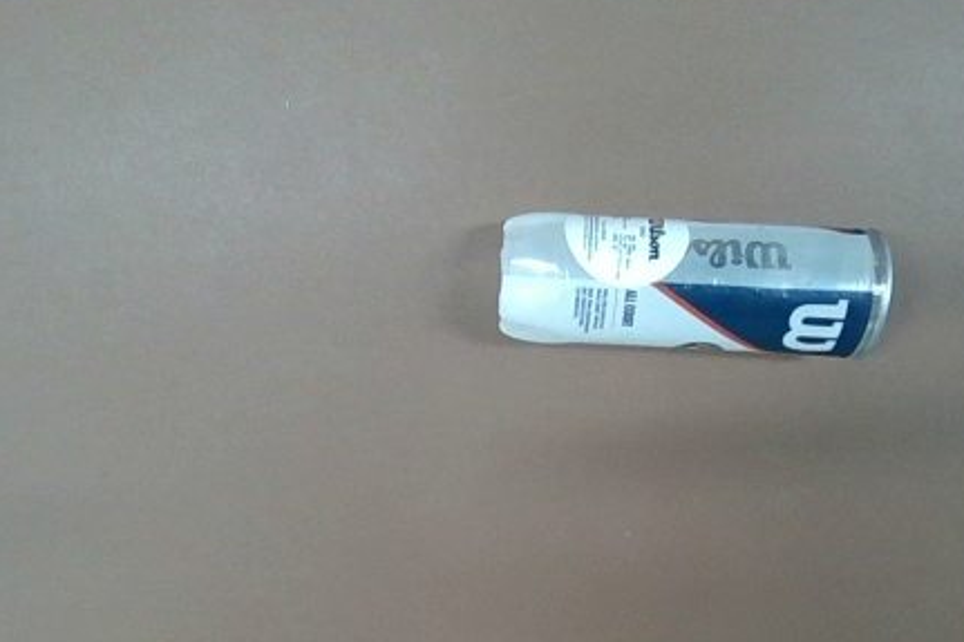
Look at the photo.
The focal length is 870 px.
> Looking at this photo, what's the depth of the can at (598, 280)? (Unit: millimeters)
477 mm
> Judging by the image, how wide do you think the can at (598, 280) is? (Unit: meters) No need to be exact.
0.07 m
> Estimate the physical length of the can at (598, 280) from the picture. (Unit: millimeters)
214 mm
